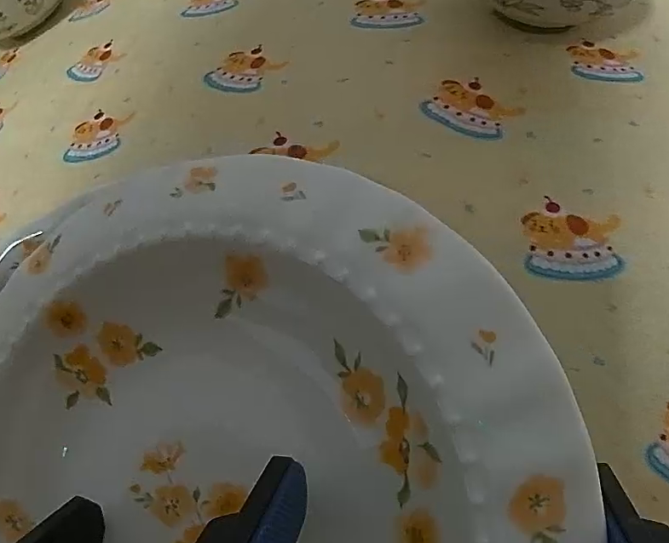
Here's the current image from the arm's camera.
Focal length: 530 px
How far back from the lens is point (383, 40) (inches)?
Approximately 9.5 inches.
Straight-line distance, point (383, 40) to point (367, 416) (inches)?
Approximately 7.7 inches.
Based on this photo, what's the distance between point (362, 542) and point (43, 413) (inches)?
Approximately 4.2 inches.
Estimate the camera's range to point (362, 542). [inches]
Approximately 4.2 inches.
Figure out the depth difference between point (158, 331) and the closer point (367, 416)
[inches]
Approximately 1.2 inches.
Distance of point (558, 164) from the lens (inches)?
Approximately 7.6 inches.
